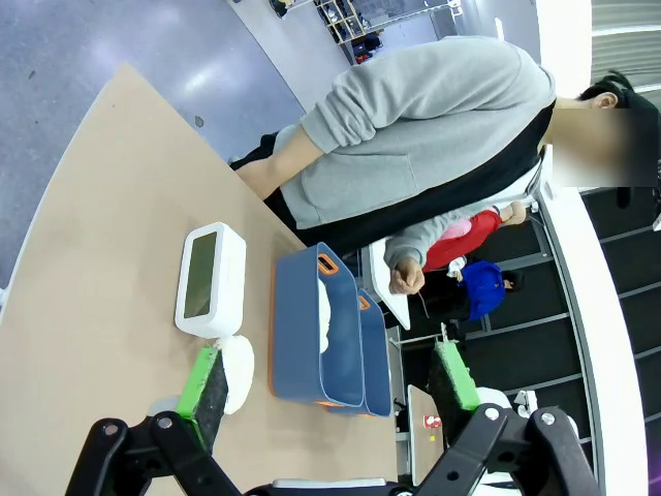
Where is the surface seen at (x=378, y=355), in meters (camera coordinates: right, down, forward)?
(0.122, 0.257, 0.912)

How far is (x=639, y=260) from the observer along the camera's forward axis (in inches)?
144.50

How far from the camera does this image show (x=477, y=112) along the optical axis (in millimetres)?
627

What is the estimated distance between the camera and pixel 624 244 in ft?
12.699

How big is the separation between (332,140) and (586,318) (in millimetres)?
4554

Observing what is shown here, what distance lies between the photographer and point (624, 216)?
156.73 inches

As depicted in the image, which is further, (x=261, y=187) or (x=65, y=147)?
(x=65, y=147)

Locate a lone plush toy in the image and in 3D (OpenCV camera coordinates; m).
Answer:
[234,373], at (-0.119, 0.151, 0.446)

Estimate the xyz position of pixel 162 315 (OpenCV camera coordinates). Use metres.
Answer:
(-0.194, 0.072, 0.403)

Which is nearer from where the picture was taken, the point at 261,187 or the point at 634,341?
the point at 261,187

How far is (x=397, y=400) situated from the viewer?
4448mm

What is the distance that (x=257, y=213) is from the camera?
26.13 inches

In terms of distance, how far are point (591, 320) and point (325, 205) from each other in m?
4.472

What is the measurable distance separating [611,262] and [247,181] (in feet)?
16.311

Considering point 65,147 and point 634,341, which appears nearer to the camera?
point 65,147

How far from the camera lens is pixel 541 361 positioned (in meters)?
4.092

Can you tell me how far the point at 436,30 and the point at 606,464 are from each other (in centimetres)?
585.5

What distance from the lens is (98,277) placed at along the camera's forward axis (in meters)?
0.330
